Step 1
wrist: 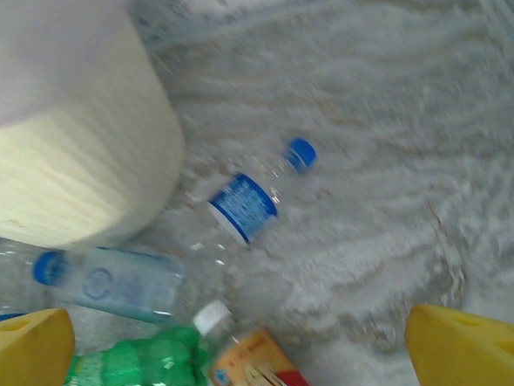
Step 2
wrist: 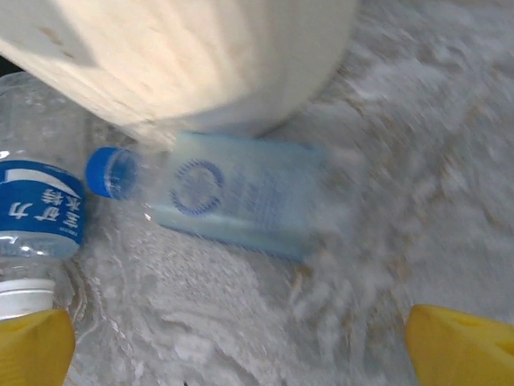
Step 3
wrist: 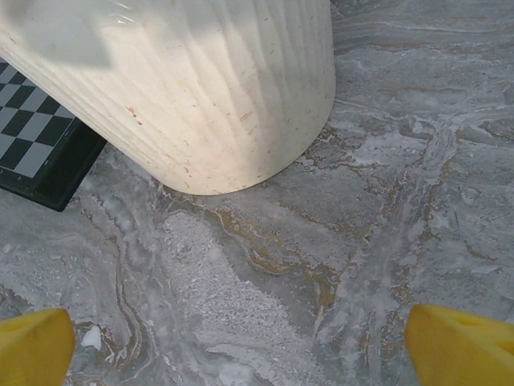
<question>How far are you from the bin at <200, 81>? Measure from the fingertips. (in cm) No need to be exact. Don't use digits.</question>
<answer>Thirteen centimetres</answer>
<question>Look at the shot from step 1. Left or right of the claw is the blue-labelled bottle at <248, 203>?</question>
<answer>Right</answer>
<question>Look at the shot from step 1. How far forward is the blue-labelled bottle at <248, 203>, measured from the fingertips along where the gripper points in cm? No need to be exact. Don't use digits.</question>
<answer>Twenty centimetres</answer>
